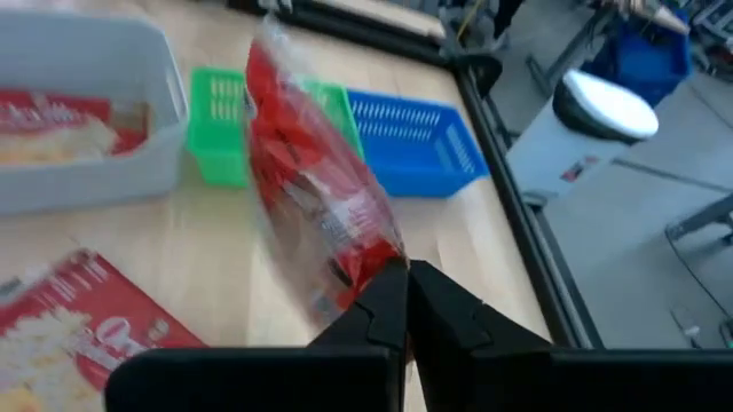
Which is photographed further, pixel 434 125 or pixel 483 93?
pixel 483 93

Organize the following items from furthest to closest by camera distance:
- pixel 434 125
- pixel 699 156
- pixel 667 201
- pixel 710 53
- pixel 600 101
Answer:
pixel 710 53 > pixel 699 156 > pixel 667 201 > pixel 600 101 > pixel 434 125

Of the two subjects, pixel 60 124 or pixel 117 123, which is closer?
pixel 60 124

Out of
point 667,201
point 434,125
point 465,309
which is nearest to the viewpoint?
point 465,309

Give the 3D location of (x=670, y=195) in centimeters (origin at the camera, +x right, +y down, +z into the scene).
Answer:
(215.9, -9.5, 260.4)

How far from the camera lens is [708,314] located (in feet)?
6.396

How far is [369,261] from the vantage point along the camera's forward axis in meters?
0.101

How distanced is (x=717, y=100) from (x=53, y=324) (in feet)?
20.213

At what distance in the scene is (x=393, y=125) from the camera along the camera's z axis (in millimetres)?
453

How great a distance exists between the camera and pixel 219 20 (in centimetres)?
49.3

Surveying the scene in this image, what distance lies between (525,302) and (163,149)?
0.370m

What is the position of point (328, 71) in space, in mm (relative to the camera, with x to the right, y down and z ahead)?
(-56, -190, 510)

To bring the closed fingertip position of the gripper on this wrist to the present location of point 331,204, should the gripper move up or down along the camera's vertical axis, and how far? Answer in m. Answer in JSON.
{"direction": "up", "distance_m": 0.020}

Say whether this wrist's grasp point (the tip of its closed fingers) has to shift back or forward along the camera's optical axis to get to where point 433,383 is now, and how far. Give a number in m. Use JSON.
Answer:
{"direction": "back", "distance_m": 0.032}

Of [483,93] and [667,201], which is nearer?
[483,93]

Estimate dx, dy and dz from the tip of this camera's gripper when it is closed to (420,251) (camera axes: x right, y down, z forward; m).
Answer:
(0.044, 0.026, 0.274)

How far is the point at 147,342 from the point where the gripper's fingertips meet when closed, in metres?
0.214

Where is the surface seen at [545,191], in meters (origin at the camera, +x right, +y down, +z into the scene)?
(0.863, -0.081, 1.788)

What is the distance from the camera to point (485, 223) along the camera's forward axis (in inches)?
17.38

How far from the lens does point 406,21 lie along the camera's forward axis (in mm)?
666

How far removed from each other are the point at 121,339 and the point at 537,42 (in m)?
3.960

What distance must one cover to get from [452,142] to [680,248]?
8.373 ft

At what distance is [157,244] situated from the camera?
0.292 metres

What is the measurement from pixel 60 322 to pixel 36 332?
0.038 ft

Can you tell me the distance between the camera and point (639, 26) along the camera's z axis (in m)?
2.481

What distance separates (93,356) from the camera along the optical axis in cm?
22.4

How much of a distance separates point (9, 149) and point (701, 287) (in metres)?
2.848
